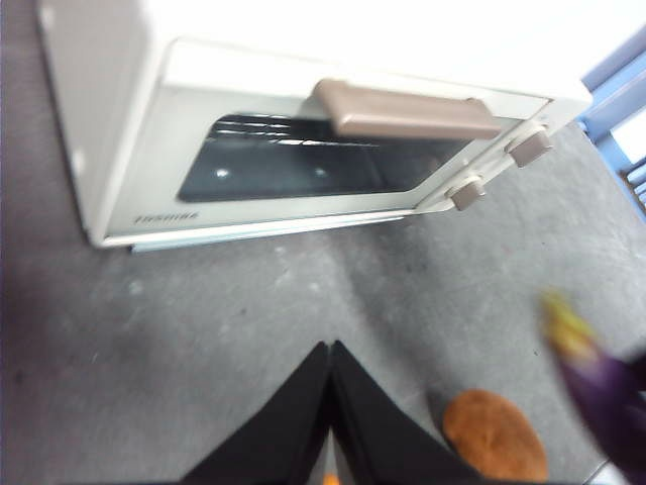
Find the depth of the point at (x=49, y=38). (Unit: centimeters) 33.4 cm
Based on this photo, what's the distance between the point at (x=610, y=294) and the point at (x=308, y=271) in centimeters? 50.6 cm
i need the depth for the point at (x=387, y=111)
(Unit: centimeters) 23.6 cm
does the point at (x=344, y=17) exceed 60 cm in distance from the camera Nope
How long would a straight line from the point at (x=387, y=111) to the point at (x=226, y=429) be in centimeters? 23.0 cm
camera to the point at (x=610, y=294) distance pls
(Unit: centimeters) 67.5 cm
